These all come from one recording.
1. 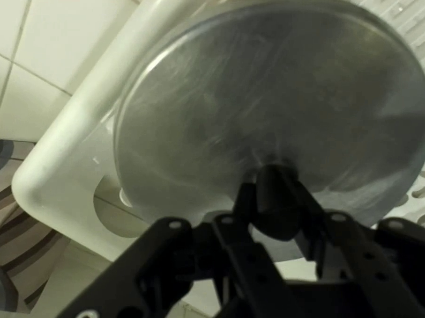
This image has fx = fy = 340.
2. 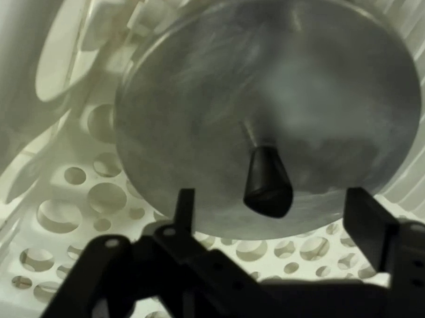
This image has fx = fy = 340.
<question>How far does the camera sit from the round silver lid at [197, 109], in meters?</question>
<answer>0.163 m</answer>
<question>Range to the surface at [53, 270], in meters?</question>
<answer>0.252 m</answer>
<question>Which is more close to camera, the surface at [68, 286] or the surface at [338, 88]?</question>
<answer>The surface at [68, 286]</answer>
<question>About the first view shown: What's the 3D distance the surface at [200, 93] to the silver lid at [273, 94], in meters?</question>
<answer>0.030 m</answer>
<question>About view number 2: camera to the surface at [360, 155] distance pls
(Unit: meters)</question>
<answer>0.180 m</answer>
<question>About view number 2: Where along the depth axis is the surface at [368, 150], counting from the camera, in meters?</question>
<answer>0.179 m</answer>
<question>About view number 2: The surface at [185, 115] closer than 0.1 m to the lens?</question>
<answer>No</answer>
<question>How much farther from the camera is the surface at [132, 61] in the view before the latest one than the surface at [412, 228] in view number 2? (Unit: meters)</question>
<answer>0.055 m</answer>
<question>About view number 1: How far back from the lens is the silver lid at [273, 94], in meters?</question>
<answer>0.143 m</answer>
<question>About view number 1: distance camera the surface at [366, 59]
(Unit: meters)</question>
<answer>0.133 m</answer>
